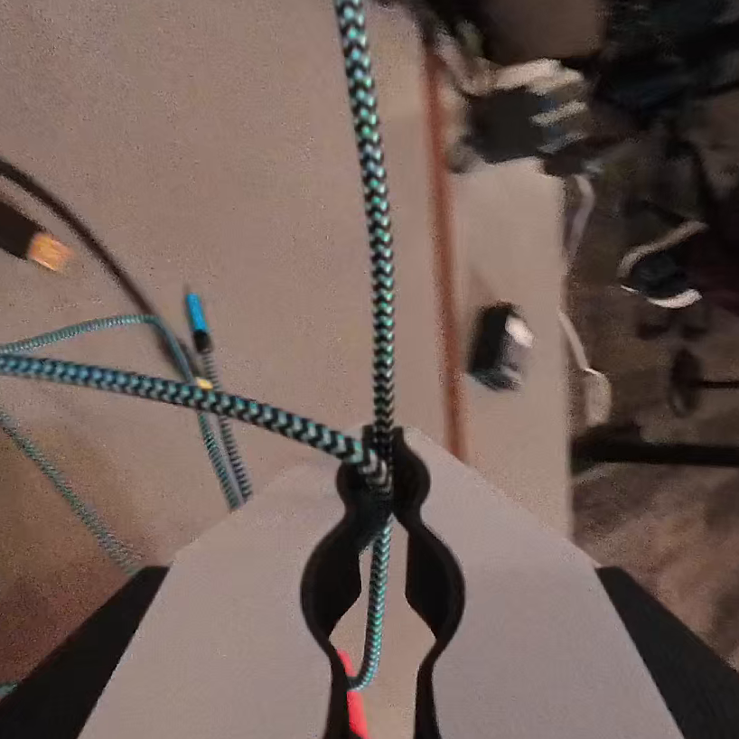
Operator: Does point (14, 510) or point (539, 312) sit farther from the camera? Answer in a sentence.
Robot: Checking point (14, 510) against point (539, 312), the farther from the camera turns out to be point (539, 312).
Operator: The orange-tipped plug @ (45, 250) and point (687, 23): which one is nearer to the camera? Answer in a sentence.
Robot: When the orange-tipped plug @ (45, 250) and point (687, 23) are compared by distance to the camera, the closer is the orange-tipped plug @ (45, 250).
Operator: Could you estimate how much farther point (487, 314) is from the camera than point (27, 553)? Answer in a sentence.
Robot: The additional distance from the camera to point (487, 314), beyond point (27, 553), is 250 mm.
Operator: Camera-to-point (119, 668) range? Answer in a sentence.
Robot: Point (119, 668) is at a depth of 77 mm.
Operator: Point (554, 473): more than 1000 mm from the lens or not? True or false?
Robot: False
